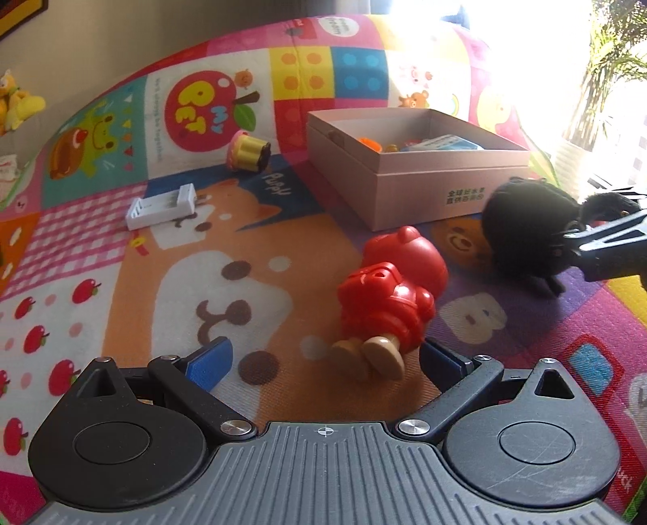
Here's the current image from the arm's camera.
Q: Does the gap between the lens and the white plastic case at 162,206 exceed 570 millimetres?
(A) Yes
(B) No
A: (B)
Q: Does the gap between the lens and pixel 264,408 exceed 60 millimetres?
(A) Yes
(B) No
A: (A)
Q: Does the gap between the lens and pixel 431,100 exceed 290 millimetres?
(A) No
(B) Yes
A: (B)
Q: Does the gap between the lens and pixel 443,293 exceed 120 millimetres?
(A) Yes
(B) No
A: (A)
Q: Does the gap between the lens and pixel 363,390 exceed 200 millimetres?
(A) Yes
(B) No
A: (B)
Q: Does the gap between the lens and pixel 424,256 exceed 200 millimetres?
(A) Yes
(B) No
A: (B)
